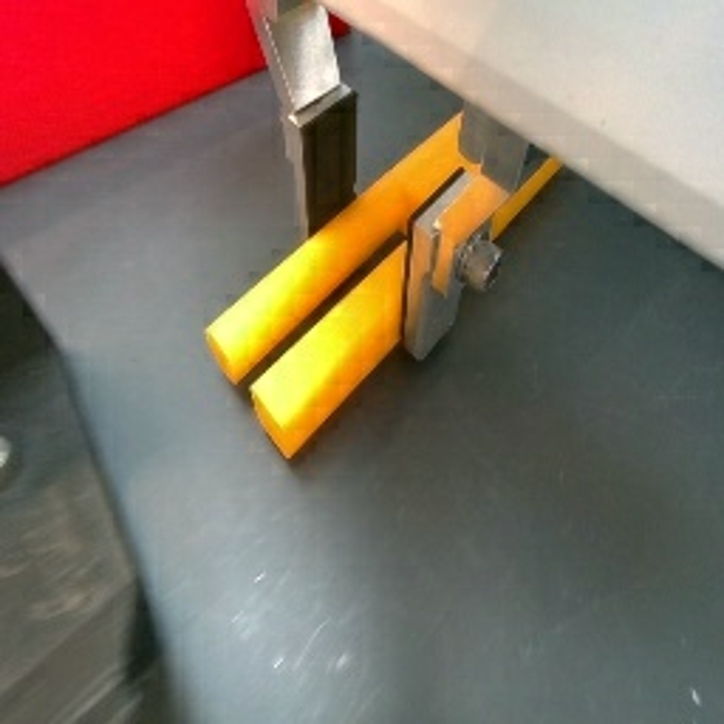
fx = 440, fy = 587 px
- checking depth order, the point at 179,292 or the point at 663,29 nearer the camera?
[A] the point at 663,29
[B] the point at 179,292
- A
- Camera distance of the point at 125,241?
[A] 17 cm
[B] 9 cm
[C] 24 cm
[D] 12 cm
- A
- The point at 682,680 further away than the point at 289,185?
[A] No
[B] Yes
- A
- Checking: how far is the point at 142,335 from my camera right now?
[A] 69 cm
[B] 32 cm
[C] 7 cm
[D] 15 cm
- D
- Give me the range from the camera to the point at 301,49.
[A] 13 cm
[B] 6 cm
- A
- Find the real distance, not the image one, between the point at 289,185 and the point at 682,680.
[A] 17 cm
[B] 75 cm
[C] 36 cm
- A
